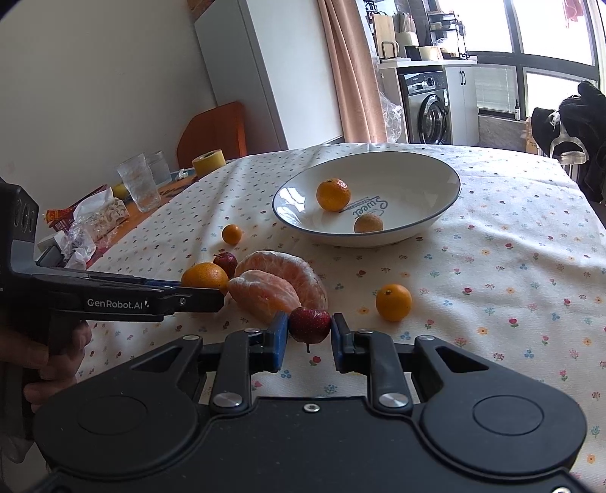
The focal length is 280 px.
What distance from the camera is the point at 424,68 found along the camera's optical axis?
147.1cm

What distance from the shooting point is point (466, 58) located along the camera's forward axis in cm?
186.2

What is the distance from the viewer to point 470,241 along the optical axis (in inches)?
9.28

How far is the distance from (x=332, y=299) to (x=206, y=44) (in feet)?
4.92

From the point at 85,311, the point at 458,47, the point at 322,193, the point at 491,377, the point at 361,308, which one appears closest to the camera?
the point at 491,377

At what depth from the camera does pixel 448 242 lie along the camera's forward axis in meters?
0.24

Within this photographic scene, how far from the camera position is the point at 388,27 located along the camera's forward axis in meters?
1.29

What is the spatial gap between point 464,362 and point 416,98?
72.44 inches

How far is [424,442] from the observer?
0.137 feet

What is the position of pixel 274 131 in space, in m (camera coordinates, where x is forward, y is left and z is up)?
(1.098, 0.154, 0.494)

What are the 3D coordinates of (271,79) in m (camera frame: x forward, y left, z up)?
(0.954, 0.155, 0.667)

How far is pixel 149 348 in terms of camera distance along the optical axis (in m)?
0.22

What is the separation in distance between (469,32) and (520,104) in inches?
32.77

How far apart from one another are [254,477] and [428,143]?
199.1 cm

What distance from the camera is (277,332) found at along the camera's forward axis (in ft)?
0.34

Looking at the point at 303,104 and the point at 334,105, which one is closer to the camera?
the point at 303,104

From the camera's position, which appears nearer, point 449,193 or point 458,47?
point 449,193

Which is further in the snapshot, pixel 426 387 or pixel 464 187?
pixel 464 187

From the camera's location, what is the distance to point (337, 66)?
3.570 ft

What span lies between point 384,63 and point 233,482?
69.33 inches

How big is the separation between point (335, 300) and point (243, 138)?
108.9 centimetres

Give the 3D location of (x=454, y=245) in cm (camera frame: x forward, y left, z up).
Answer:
(23.7, -13.2, 0.5)

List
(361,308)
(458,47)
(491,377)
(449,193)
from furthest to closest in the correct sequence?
(458,47)
(449,193)
(361,308)
(491,377)
